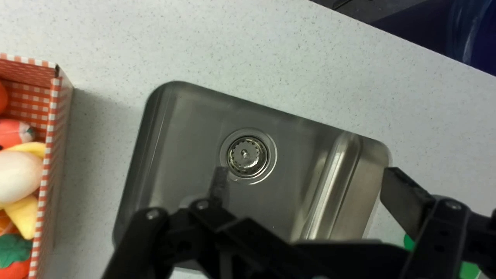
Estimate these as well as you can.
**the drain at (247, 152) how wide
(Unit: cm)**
8.2

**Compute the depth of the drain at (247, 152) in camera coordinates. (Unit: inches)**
22.8

